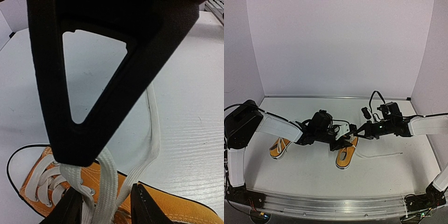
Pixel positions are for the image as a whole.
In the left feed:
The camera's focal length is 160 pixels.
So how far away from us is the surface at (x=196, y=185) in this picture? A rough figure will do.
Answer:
15 centimetres
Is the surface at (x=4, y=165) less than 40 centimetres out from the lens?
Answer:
Yep
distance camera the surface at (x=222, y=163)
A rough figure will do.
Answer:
16 centimetres
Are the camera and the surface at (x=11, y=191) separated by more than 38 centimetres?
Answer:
Nope
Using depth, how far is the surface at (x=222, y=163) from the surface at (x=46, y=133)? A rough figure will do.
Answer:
25 centimetres
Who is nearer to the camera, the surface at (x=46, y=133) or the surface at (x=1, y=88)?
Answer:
The surface at (x=46, y=133)
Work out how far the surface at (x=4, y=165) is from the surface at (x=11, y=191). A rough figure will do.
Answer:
5 centimetres
